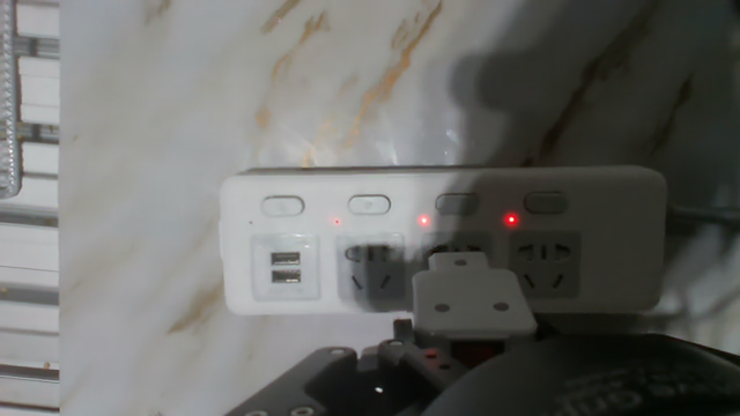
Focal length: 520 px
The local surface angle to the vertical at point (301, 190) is 75°.
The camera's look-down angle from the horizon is 82°.
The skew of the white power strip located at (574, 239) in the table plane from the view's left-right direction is 0°.
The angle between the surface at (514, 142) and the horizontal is 0°.
